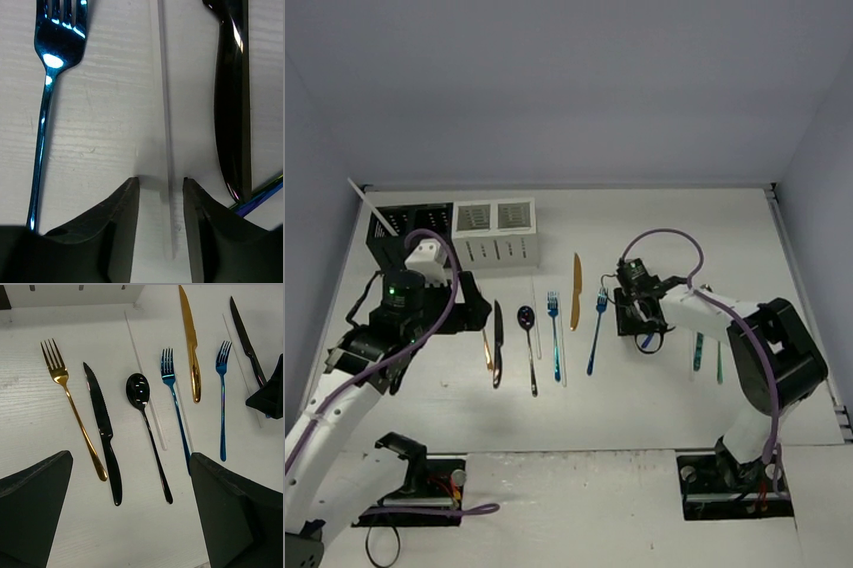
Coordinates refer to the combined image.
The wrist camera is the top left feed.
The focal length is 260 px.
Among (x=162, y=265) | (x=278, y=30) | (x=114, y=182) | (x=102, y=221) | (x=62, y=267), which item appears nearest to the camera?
(x=62, y=267)

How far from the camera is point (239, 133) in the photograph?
127mm

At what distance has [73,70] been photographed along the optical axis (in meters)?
0.131

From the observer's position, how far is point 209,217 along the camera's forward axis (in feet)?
0.278

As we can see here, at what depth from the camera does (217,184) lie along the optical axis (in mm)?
144

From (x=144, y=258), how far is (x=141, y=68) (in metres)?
0.123

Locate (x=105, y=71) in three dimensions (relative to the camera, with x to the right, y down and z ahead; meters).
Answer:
(-0.017, -0.034, 0.129)

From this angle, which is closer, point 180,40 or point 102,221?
point 102,221

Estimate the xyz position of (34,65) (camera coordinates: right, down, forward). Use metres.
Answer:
(-0.052, -0.037, 0.133)

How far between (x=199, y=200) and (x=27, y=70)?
10.4cm

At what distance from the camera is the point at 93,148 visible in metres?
0.146

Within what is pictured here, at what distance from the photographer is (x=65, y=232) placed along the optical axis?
7.4 cm

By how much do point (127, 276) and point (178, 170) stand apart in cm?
6.1

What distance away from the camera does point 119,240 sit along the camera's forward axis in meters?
0.086

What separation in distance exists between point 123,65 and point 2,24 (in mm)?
59

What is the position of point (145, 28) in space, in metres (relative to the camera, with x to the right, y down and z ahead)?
(0.002, -0.050, 0.119)

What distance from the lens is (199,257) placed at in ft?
0.262

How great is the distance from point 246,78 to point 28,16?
104 millimetres

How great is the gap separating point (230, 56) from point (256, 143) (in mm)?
46

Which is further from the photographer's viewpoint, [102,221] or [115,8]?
[115,8]

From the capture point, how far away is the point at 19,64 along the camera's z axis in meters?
0.134

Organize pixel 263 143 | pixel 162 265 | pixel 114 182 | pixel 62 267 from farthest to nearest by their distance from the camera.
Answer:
pixel 162 265 > pixel 114 182 > pixel 263 143 > pixel 62 267

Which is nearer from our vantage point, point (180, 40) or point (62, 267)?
point (62, 267)
